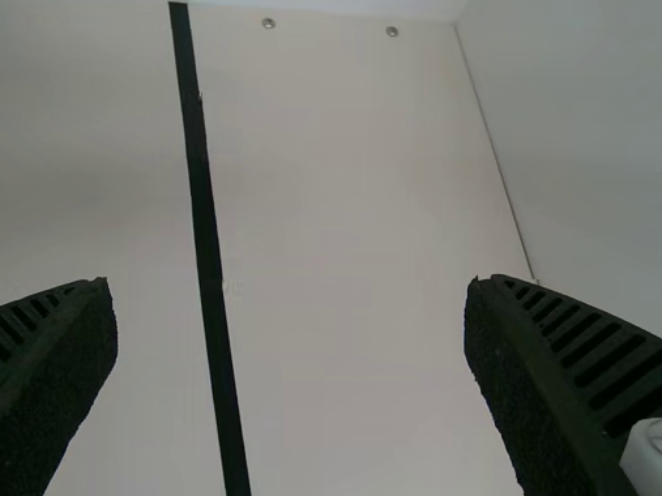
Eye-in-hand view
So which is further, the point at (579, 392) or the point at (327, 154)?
the point at (327, 154)

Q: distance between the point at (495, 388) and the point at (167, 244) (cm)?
36.3 cm

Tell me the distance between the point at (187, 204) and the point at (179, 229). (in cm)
2.4 cm

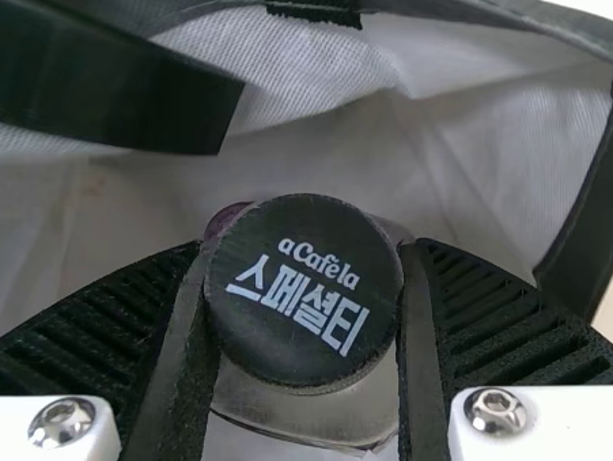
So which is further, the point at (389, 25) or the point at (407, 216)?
the point at (407, 216)

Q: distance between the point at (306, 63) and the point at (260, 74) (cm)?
1.4 cm

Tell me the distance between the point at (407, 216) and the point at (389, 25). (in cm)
26.6 cm

